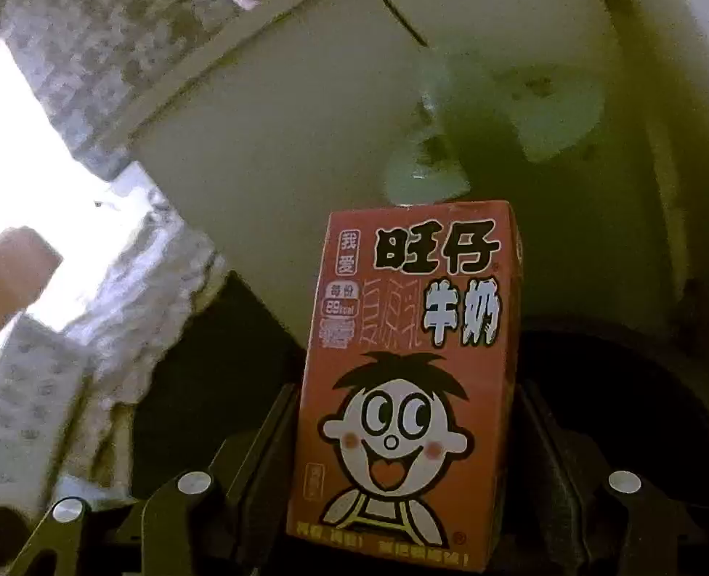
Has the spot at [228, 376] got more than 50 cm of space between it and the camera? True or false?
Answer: True.
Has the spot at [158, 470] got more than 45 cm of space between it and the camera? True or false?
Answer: True.
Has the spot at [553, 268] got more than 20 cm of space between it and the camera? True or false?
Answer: True.
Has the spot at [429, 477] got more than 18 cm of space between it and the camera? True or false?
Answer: False.
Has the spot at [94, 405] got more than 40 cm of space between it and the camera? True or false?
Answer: True.
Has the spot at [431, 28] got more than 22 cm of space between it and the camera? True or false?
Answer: True.
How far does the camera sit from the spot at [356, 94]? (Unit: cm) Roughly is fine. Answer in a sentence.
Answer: I'd say 42 cm.
